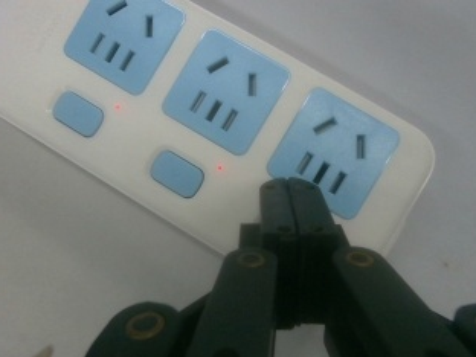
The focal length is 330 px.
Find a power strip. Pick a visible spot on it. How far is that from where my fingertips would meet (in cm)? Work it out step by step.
Where the fingertips would meet: pixel (283, 202), depth: about 11.2 cm
Power strip: pixel (185, 110), depth: about 11.4 cm
Ahead = object depth - fingertip depth = 11.4 - 11.2 = 0.2 cm
Right of the fingertips: about -3.4 cm
Down from the fingertips: about -3.1 cm
Straight-line distance = sqrt(ahead^2 + right^2 + down^2) = sqrt(0.2^2 + (-3.4)^2 + (-3.1)^2) = 4.6 cm
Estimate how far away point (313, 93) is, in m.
0.112
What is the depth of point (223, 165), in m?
0.113
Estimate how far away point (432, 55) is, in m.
0.138
